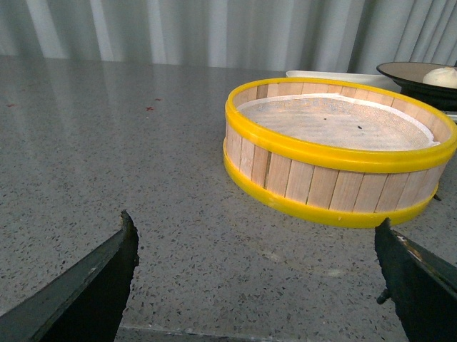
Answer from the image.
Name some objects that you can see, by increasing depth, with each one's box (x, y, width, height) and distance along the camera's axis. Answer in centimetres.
- yellow wooden round basket: [224, 78, 233, 150]; 20.6 cm
- white bun: [423, 67, 34, 21]; 39.3 cm

